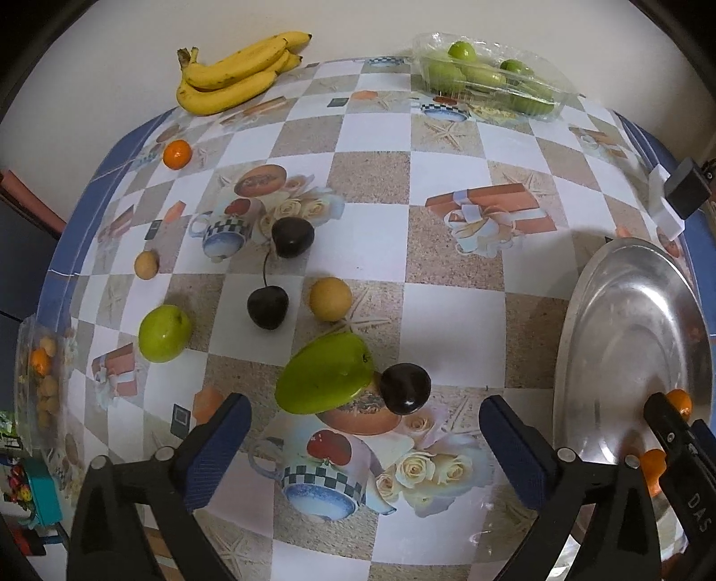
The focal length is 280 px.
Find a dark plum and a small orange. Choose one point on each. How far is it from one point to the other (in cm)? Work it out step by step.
Dark plum: at (405, 388), depth ≈ 13.4 cm
Small orange: at (177, 153), depth ≈ 22.2 cm
Gap in the image plane ≈ 32.4 cm
Depth gap = 22.2 - 13.4 = 8.8 cm
Total distance = sqrt(gap in the image plane^2 + depth gap^2) = sqrt(32.4^2 + 8.8^2) = 33.6 cm
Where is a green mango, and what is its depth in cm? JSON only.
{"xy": [325, 373], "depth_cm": 13.1}
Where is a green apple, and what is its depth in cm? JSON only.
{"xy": [164, 333], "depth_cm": 15.0}
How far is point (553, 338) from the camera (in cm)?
14.8
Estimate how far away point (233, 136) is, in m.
0.24
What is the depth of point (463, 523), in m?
0.12
